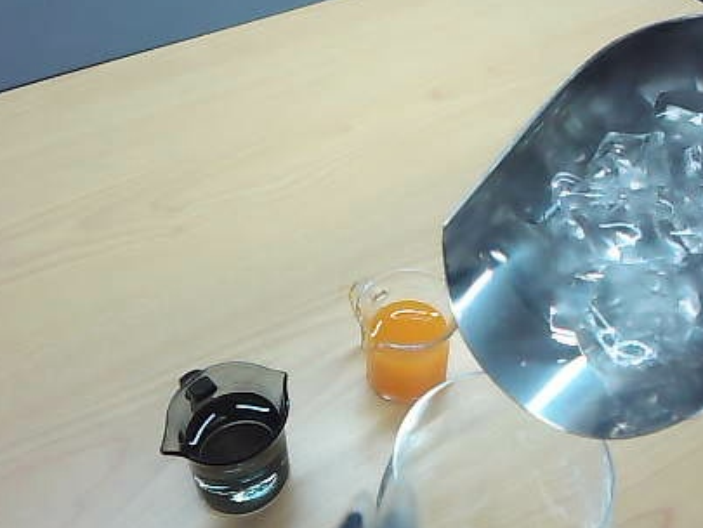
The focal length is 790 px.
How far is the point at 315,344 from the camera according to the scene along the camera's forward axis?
0.510 m

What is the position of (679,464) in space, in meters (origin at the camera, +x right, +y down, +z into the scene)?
(0.188, 0.116, 0.440)

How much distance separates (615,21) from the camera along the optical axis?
778 millimetres

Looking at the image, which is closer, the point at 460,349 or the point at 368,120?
the point at 460,349

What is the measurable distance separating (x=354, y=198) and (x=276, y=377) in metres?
0.214

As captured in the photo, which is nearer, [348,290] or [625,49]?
[625,49]

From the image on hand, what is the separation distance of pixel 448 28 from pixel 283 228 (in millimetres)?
317

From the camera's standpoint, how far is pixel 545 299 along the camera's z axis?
0.744ft

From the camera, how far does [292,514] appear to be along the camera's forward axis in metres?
0.433

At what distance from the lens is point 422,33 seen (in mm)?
764

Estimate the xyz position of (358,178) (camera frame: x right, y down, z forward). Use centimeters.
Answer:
(0.5, -6.7, 61.9)

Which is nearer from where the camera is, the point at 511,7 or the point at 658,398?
the point at 658,398

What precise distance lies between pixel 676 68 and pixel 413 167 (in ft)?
1.232

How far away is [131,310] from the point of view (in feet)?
1.753

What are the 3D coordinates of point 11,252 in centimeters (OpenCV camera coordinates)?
(-23.0, -0.8, 57.3)

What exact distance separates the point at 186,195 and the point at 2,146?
15.9 centimetres

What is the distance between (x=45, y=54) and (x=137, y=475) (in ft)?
5.380

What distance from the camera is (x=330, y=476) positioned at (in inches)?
17.61

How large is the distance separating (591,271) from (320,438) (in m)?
0.268

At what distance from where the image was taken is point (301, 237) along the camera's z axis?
1.889 ft

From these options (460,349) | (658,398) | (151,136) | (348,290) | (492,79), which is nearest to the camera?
(658,398)

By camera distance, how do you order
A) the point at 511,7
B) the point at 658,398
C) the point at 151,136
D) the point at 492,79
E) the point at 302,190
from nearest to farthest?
the point at 658,398
the point at 302,190
the point at 151,136
the point at 492,79
the point at 511,7

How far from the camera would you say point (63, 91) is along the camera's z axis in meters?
0.702
